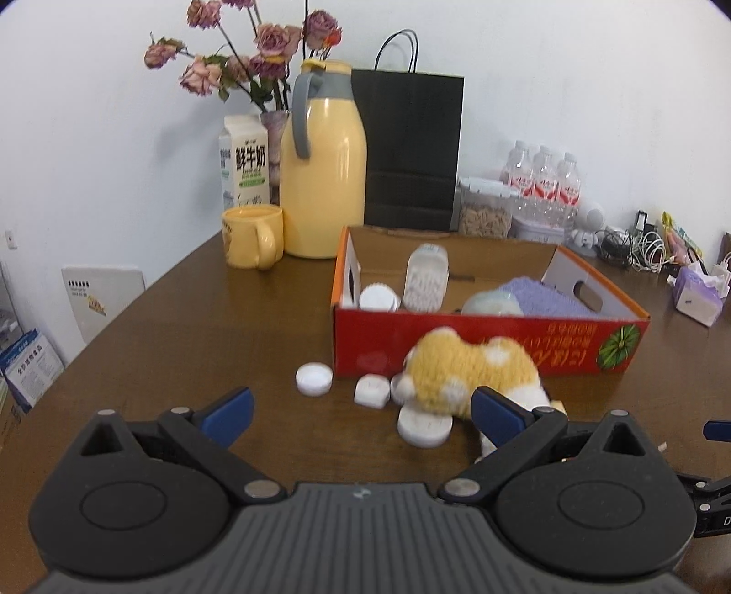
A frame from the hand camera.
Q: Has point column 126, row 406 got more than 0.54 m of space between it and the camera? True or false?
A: False
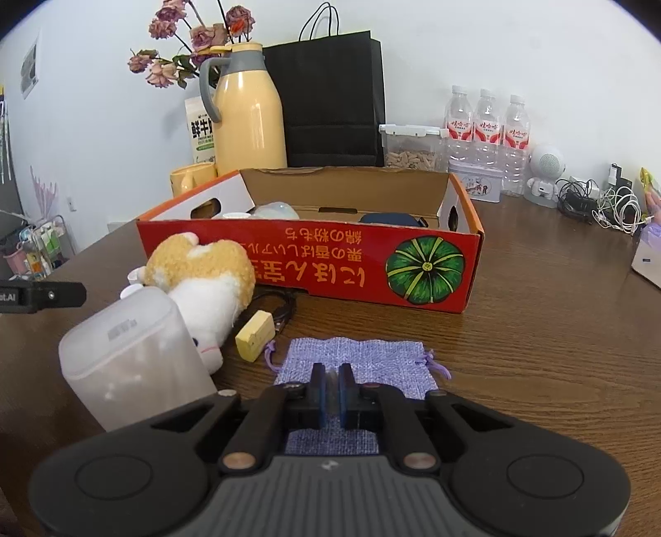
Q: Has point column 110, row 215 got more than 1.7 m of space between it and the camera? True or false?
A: False
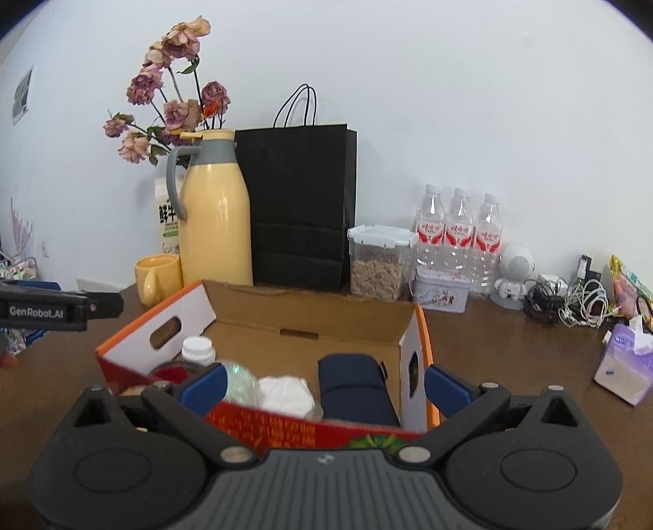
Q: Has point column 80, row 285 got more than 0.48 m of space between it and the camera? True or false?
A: True
